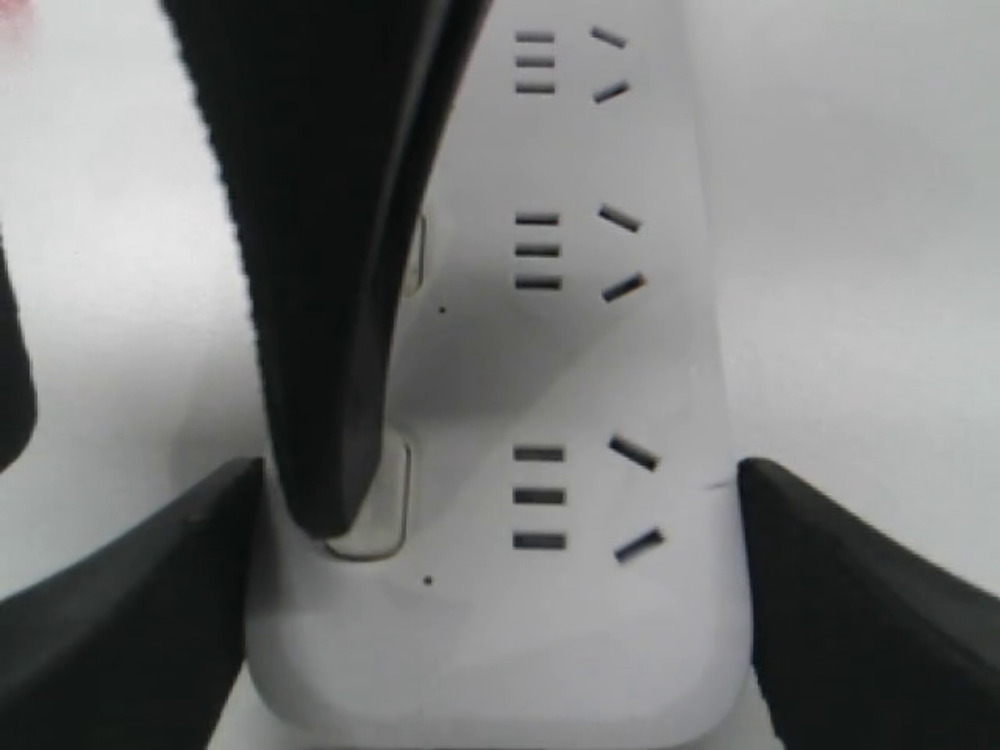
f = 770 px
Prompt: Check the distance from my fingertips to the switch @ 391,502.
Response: 21 millimetres.

